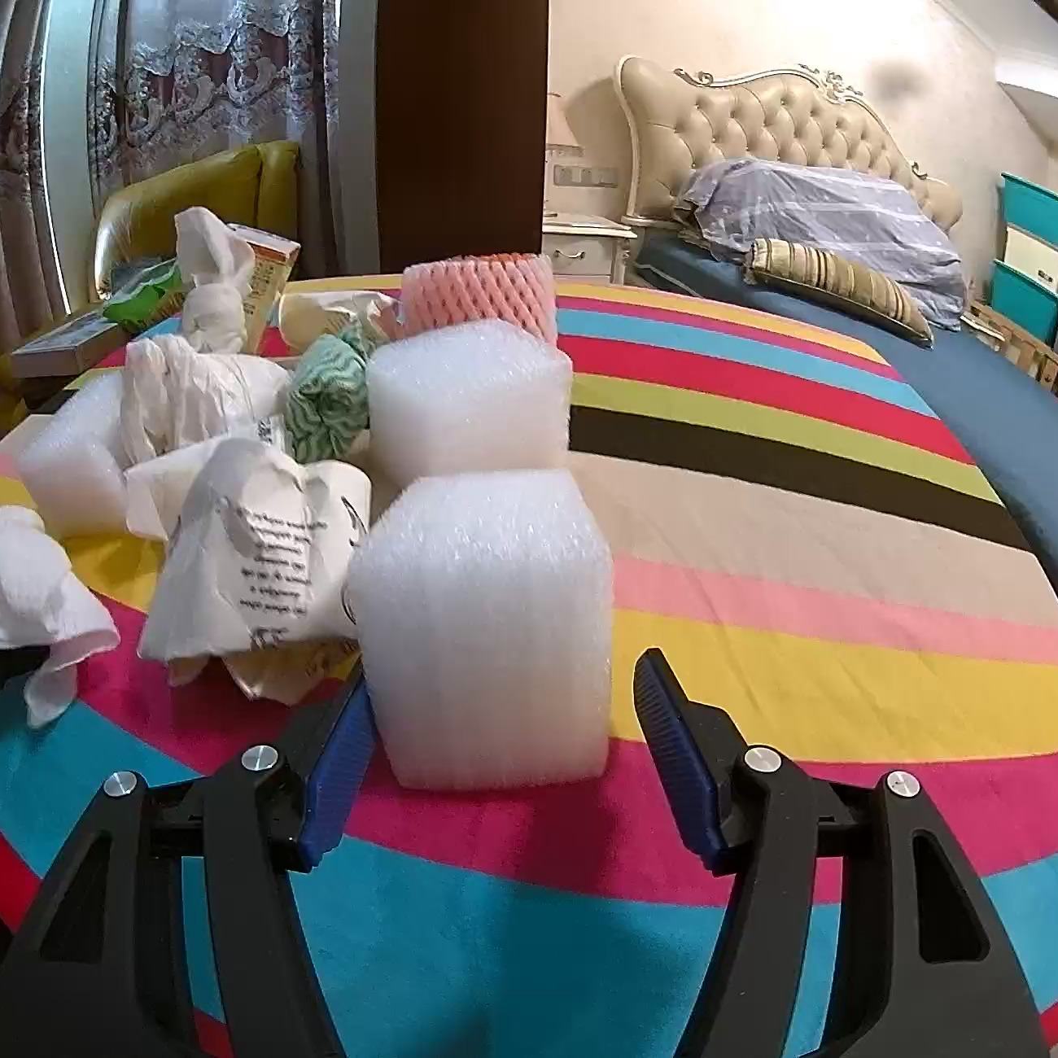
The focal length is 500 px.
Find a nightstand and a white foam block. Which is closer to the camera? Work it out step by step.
Nightstand: at (586, 247), depth ≈ 146.4 cm
White foam block: at (482, 582), depth ≈ 9.4 cm
Depths: 9.4 < 146.4
Closer: white foam block
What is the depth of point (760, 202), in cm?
120.0
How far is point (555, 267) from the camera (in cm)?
149.5
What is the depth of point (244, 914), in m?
0.041
